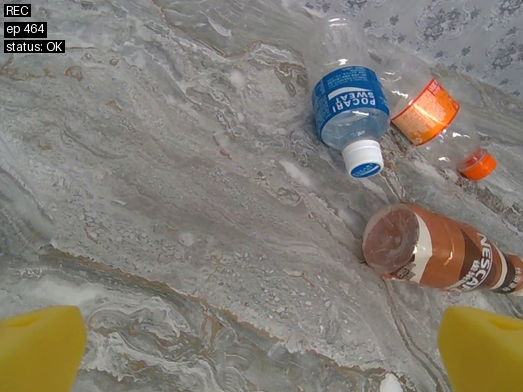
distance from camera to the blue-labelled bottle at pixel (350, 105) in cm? 29.2
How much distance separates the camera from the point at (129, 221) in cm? 24.4
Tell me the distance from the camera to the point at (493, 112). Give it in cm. 47.0
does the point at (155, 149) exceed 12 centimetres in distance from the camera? yes
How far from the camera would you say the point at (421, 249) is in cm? 24.0
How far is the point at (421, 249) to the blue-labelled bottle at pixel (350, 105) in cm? 12.6
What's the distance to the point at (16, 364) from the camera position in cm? 6.9
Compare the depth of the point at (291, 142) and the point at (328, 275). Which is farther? point at (291, 142)
